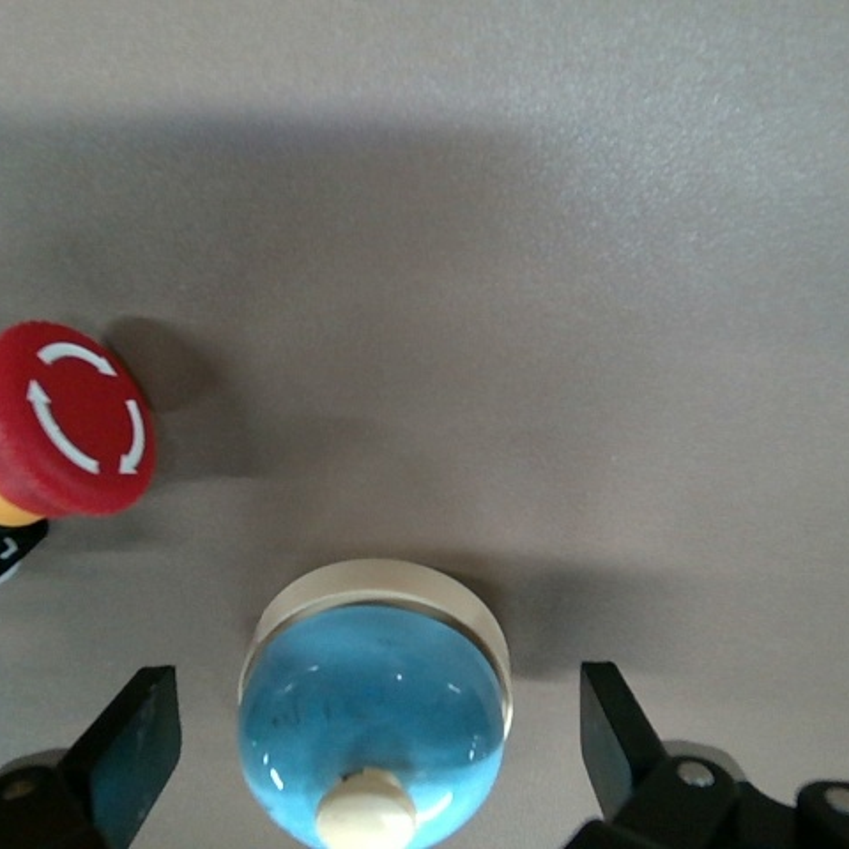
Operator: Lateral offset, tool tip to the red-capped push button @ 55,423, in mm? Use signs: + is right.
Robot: -54
